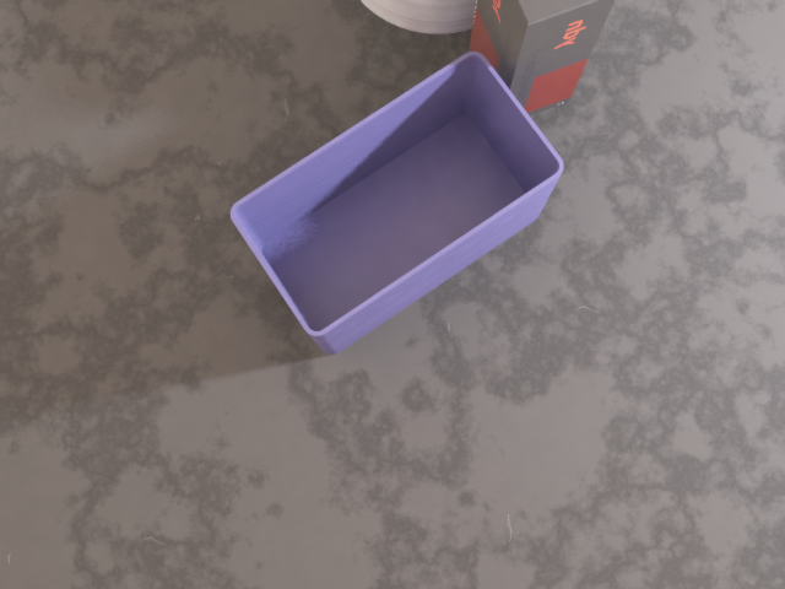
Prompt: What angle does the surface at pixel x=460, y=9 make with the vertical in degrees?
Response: 1°.

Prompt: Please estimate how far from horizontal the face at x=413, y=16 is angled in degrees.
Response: 89°.

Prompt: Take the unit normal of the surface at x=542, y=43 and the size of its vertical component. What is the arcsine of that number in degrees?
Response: 0°.

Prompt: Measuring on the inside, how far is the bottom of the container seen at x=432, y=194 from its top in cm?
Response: 7.6cm.

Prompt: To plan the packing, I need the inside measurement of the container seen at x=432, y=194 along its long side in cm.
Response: 14.2cm.

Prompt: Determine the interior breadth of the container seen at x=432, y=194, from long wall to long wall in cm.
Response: 7.2cm.

